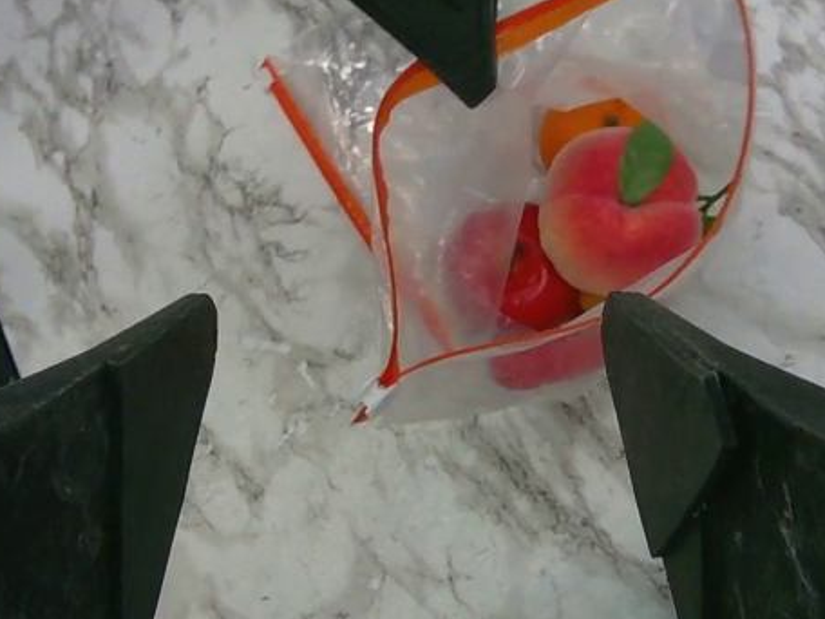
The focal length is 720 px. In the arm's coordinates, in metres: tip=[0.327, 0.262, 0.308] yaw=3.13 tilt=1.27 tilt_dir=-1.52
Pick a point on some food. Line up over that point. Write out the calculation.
Food: pixel (543, 295)
Where the gripper would land: (518, 429)
Gap right in the image ≈ 0.023 m
Gap up in the image ≈ 0.052 m
Image right, in the arm's axes = (cos(yaw), sin(yaw)) = (cos(3.13), sin(3.13)) = (-1.000, 0.012)
Image up, in the arm's axes = (-sin(yaw), cos(yaw)) = (-0.012, -1.000)
Move = gap right × image right + gap up × image up = 0.023 × (-1.000, 0.012) + 0.052 × (-0.012, -1.000) = (-0.024, -0.052) m
Goal = tip + move = (0.327, 0.262) + (-0.024, -0.052) = (0.303, 0.210) m
Length of the move = √((-0.024)² + (-0.052)²) = 0.057 m
Lined up before the move (within 0.02 m)? 0.057 ≥ 0.02, so no
